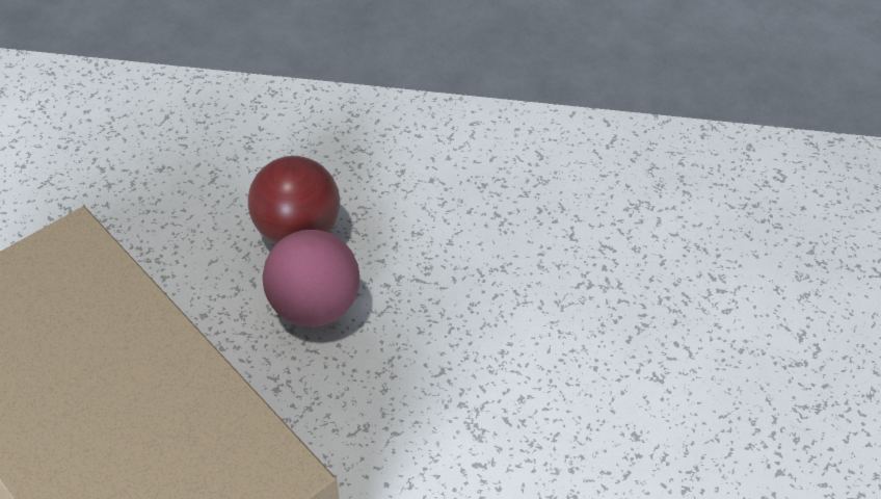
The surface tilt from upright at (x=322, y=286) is 38 deg.
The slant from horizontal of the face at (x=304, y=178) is 22 deg.
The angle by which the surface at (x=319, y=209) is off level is 64 deg.
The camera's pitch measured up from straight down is 41 deg.
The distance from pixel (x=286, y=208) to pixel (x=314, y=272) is 4.4cm.
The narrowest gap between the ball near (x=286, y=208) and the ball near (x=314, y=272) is 0.5cm.
